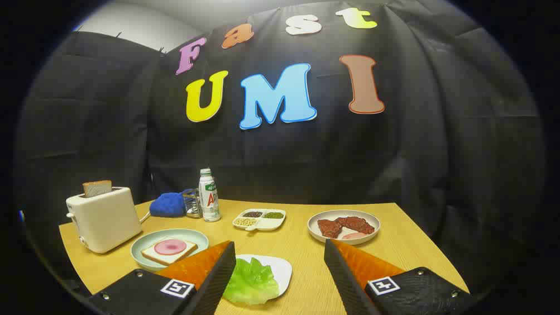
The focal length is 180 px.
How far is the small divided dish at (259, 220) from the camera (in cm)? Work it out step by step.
True span ≈ 16.5 cm
Edges: (233, 219), (284, 219)
Apparent span = 284 - 233 = 51 px
Distance = focal length * true span / apparent span = 180 * 16.5 / 51 = 58.2 cm
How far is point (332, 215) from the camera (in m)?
0.552
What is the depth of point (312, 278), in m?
0.280
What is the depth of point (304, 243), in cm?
42.6
